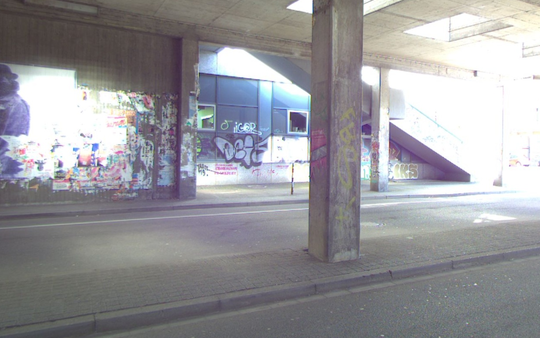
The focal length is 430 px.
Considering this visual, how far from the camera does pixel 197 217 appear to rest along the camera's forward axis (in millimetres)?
9555

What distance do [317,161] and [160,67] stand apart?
8458 millimetres

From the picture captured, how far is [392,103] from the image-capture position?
53.9 ft

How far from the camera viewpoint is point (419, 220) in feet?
28.5

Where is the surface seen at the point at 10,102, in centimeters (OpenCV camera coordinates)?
(-614, -154, 1121)

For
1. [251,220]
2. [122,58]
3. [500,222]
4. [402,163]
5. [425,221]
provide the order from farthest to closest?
[402,163]
[122,58]
[251,220]
[425,221]
[500,222]

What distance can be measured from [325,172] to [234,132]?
12200 millimetres

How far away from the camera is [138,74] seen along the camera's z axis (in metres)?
12.3

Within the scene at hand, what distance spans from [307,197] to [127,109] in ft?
26.9

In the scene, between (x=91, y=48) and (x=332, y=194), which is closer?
(x=332, y=194)

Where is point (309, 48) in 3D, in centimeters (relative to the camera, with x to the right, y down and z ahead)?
(51, -149, 547)

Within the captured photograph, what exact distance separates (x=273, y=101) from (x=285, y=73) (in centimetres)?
188

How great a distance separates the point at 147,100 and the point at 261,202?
417cm

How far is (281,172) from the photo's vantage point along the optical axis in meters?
18.0

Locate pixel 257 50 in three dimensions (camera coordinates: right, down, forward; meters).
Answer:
(-0.38, -3.71, 13.98)

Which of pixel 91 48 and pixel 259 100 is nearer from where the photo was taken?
pixel 91 48

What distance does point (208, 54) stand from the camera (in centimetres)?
1650

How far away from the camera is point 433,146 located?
62.4ft

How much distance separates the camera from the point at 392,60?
1552 centimetres

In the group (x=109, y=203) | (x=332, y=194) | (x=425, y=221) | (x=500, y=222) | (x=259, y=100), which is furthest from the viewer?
(x=259, y=100)

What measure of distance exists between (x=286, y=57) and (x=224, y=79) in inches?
127

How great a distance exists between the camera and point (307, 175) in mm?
5555

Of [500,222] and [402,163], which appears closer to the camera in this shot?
[500,222]
